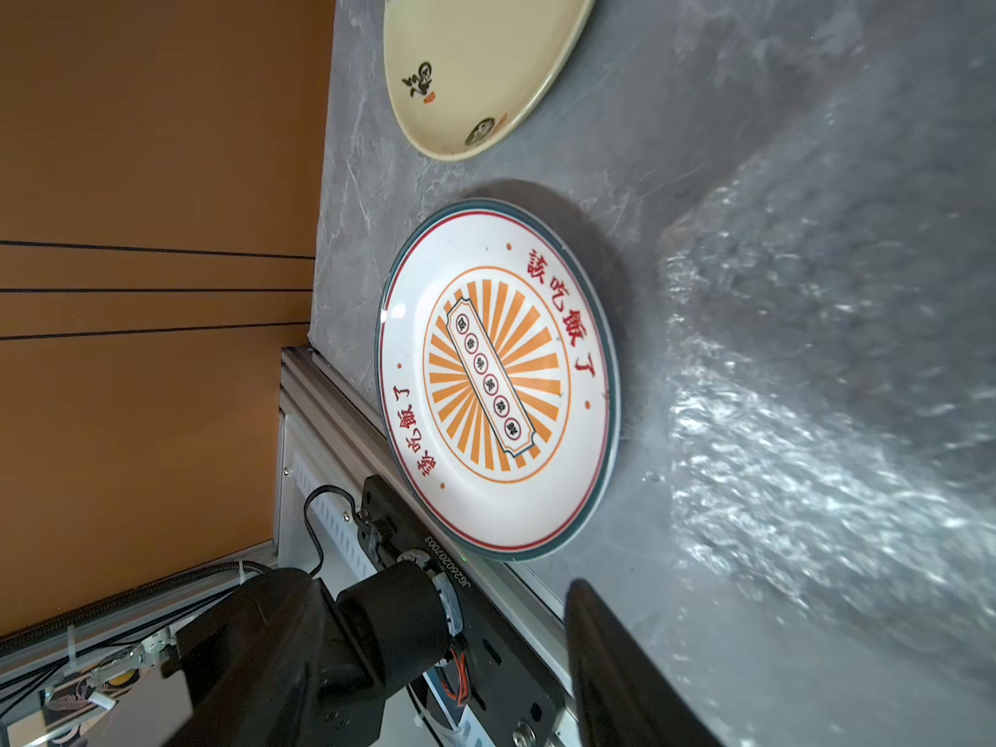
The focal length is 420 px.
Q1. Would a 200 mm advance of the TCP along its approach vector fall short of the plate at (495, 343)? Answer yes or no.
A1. No

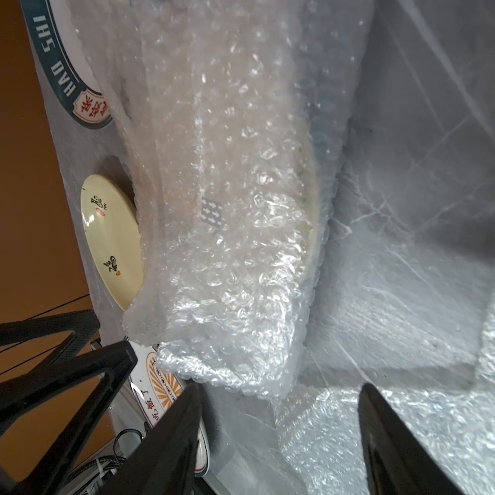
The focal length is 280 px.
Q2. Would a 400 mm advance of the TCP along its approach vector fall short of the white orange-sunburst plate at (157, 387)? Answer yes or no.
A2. No

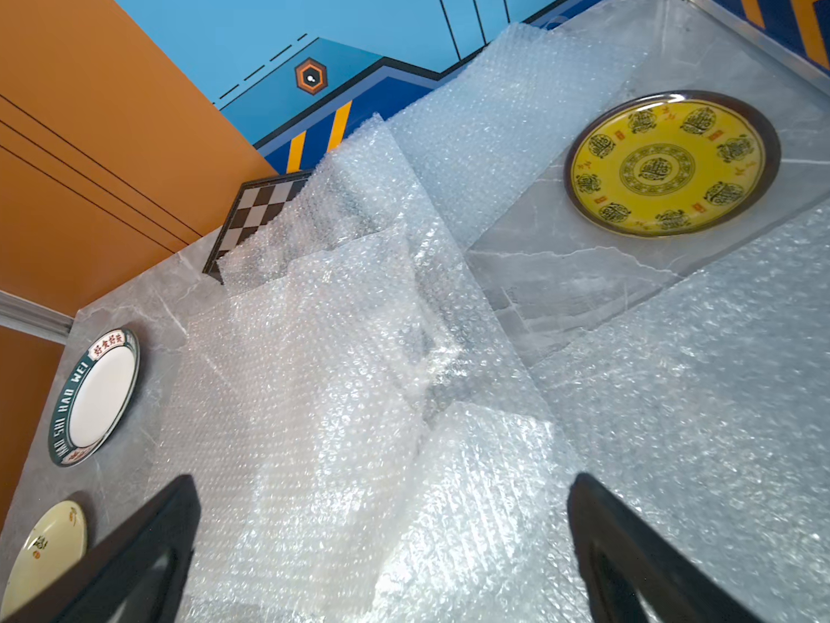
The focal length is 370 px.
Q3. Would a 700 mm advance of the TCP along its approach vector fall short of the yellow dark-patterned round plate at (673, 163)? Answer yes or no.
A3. No

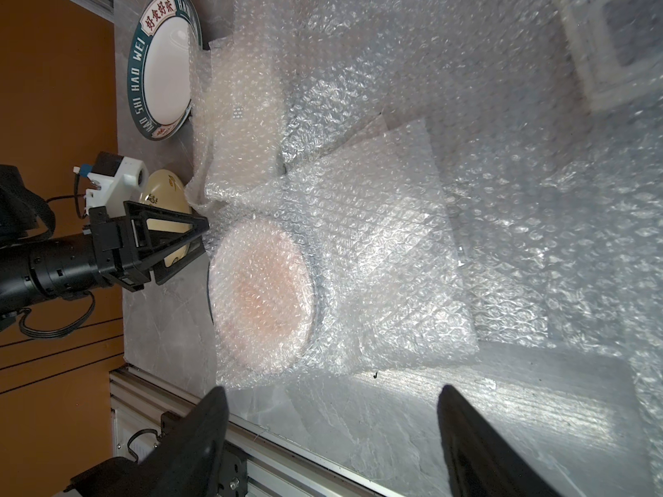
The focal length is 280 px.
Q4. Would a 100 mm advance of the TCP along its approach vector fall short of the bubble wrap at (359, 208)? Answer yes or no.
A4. Yes

